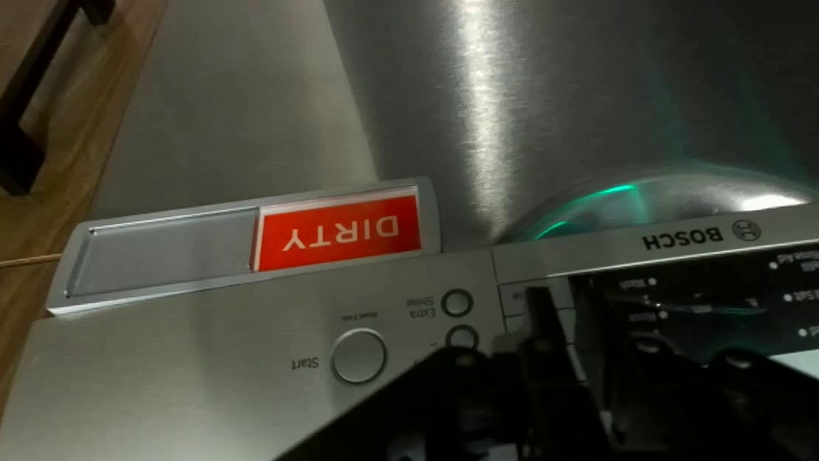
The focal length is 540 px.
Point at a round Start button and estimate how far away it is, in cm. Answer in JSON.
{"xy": [360, 356], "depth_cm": 21.4}
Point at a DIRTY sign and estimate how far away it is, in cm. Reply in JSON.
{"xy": [339, 231], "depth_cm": 25.8}
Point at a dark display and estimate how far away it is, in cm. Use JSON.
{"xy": [713, 297], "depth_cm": 22.1}
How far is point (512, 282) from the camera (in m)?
0.227
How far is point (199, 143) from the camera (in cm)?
30.6
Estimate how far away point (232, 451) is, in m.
0.200
